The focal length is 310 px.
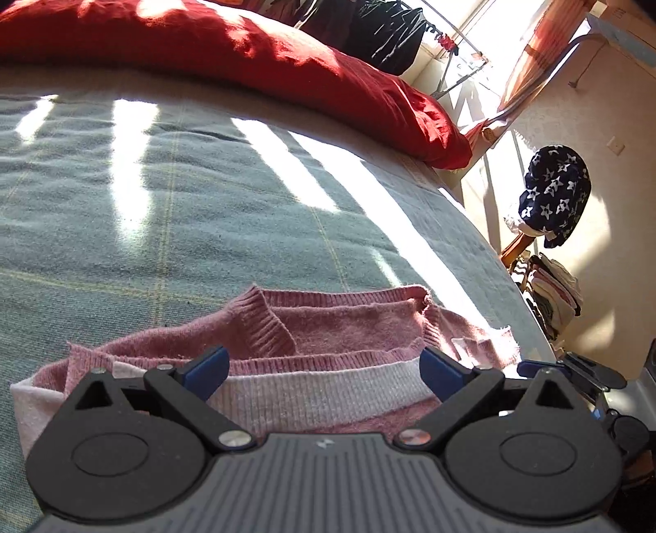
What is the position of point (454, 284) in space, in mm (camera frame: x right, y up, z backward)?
(190, -11, -419)

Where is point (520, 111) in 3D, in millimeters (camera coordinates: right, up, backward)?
(1239, 1044, -1428)

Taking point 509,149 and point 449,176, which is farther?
point 449,176

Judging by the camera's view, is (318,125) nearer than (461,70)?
Yes

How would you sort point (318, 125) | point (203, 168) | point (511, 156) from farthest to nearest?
point (511, 156) → point (318, 125) → point (203, 168)

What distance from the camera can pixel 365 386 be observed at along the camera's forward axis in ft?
0.643

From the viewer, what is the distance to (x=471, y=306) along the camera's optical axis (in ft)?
1.326

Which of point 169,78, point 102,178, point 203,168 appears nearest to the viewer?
point 102,178

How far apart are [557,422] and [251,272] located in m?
0.219

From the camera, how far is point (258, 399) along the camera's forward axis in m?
0.156

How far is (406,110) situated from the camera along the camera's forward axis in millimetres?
732

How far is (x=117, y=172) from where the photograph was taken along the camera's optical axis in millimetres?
226

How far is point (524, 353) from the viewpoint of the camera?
425mm

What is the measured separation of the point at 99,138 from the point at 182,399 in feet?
1.061

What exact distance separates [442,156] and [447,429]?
933mm

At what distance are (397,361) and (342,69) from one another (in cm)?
63.5

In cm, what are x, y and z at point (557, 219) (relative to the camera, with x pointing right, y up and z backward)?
(81.8, 20.0, -83.1)

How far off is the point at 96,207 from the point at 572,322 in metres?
1.795

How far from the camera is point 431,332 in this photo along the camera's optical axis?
293 millimetres

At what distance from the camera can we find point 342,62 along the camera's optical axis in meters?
0.616

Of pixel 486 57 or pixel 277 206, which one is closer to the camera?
pixel 277 206

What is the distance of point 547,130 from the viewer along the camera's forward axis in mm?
1287

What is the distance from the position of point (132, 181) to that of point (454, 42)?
280.0cm
